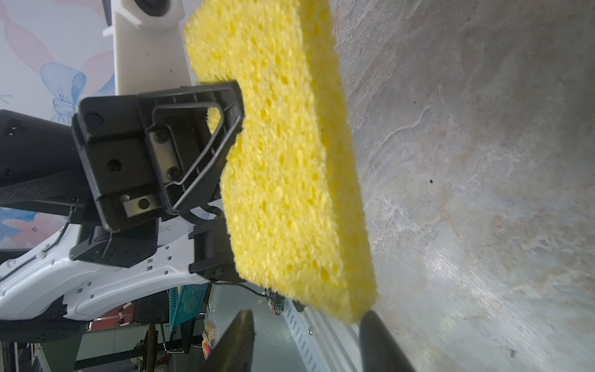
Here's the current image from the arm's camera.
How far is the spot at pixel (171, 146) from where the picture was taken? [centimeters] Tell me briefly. The distance from the camera to the spot at pixel (171, 146) is 15.0 centimeters.
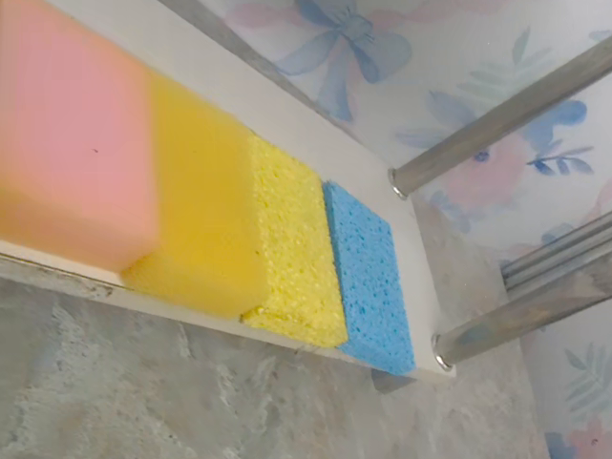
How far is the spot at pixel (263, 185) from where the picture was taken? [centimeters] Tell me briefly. The distance from the camera to the spot at pixel (263, 185) is 39.4 centimeters.
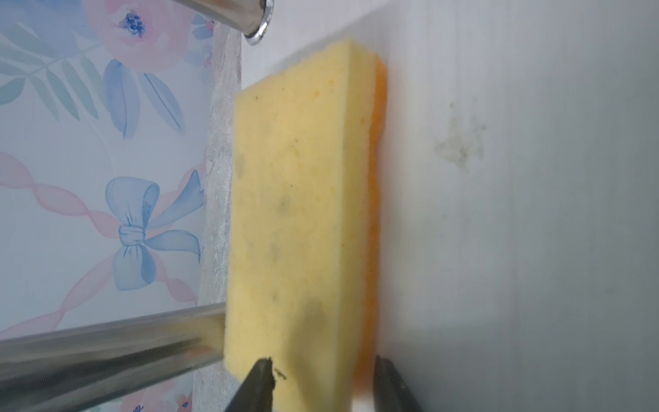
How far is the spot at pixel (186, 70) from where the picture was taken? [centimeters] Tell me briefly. The distance from the camera to the spot at pixel (186, 70) is 41.8 centimeters.
